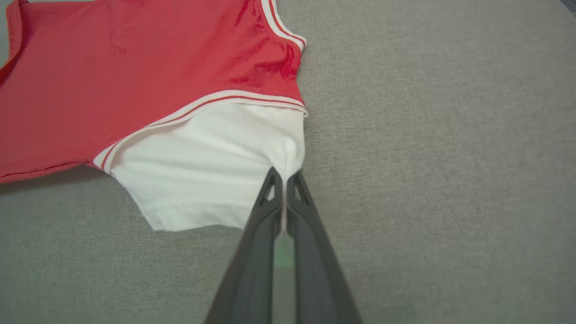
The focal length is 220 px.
depth of the surface at (202, 119): 17.2 cm.
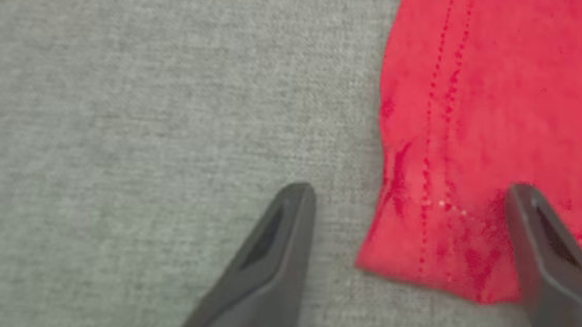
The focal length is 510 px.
depth of the surface at (466, 269): 9.4 cm.
